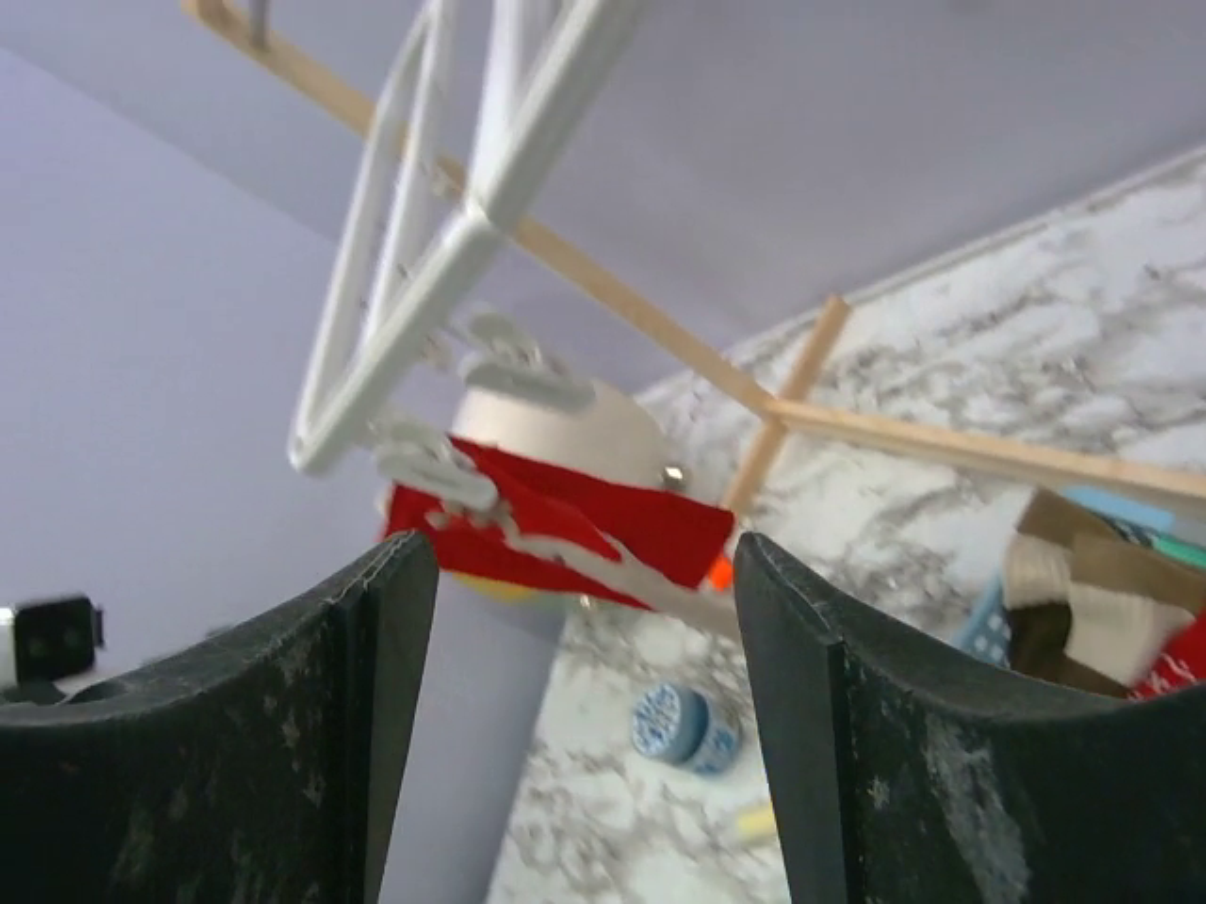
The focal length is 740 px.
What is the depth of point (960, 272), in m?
0.666
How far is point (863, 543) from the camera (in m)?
0.612
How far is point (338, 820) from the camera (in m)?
0.097
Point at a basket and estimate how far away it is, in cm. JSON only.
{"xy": [982, 639], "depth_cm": 42.1}
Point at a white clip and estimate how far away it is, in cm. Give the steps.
Position in the image: (417, 456)
Edge pixels: (375, 440), (494, 486)
Size in pixels = √((494 − 375)² + (486 − 440)²) = 128 px
Actual size ≈ 5.7 cm
Depth = focal length × actual size / size in pixels = 740 × 5.7 / 128 = 33.0 cm
